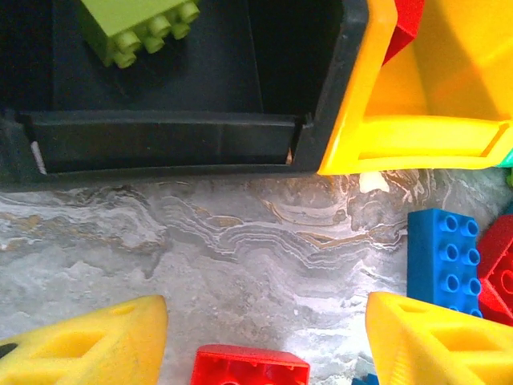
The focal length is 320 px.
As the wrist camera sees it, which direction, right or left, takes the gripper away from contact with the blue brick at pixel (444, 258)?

left

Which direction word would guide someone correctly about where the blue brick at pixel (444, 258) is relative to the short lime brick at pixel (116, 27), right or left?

right

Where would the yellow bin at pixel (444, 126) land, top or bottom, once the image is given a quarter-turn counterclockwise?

top

